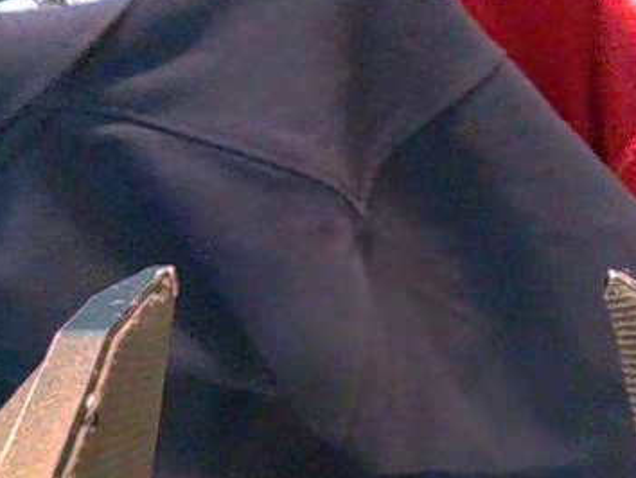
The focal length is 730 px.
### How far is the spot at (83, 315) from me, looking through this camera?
approx. 9.4 cm

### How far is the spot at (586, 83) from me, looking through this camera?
approx. 37.7 cm

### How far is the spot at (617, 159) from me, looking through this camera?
approx. 38.2 cm

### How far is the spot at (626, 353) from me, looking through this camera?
approx. 10.5 cm

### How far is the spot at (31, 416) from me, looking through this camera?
approx. 7.9 cm

